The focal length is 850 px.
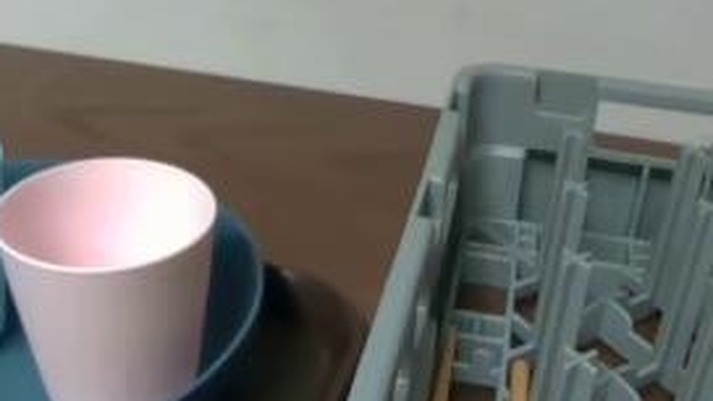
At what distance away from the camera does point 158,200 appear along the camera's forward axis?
0.32 m

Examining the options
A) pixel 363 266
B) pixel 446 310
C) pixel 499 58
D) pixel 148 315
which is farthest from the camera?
pixel 499 58

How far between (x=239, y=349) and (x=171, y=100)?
336 mm

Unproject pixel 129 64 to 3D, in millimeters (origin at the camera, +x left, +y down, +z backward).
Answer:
(173, -105, -662)

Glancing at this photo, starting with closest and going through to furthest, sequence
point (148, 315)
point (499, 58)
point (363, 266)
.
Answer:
point (148, 315), point (363, 266), point (499, 58)

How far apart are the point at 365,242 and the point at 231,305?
130 millimetres

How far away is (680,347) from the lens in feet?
1.20

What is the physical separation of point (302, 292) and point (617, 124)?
11.67 inches

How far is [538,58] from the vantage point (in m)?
0.58

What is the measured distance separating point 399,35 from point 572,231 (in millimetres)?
300

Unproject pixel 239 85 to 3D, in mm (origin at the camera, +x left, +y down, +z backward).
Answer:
(85, -85, -637)

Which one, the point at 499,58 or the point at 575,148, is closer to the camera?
the point at 575,148

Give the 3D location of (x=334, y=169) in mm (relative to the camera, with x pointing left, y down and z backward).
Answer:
(13, -19, -528)

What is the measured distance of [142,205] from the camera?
32.4 centimetres

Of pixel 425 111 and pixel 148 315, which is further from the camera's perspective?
pixel 425 111

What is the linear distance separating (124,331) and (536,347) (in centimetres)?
17.4

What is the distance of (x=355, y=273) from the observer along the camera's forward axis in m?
0.43

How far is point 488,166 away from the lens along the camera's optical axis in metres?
0.43

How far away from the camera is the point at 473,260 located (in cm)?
42.8

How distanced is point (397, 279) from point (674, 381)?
0.17 metres

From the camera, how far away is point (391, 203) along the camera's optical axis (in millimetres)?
496

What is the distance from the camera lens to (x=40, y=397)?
0.33 metres
